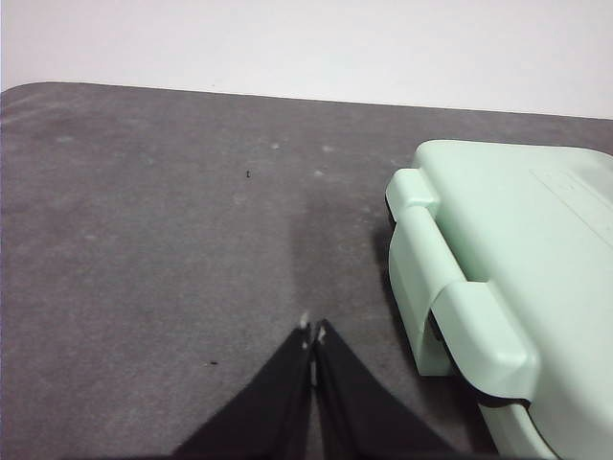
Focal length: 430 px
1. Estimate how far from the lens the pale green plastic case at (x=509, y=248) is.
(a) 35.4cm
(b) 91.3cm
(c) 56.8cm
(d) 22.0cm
d
